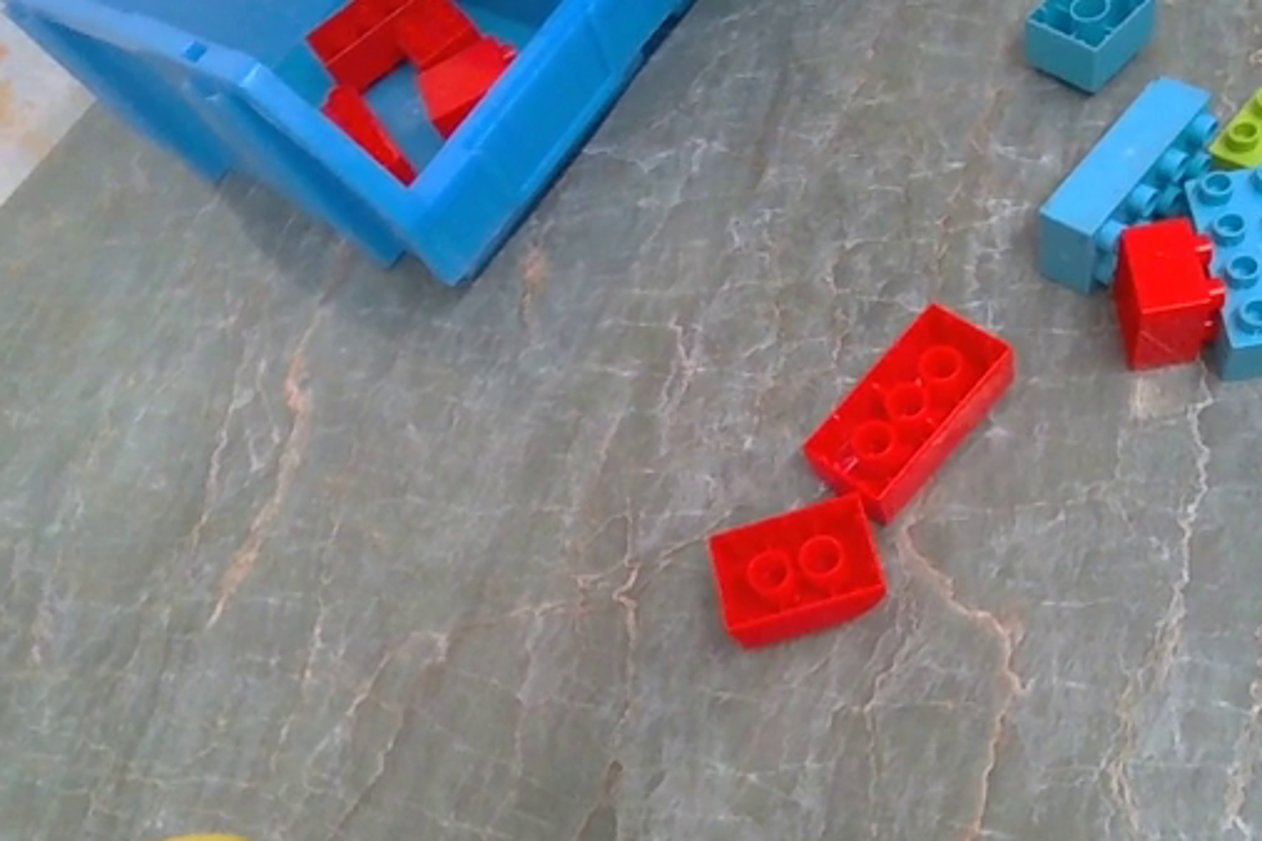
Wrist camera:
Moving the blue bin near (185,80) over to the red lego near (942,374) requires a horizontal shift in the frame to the right.
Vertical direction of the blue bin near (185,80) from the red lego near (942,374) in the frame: up
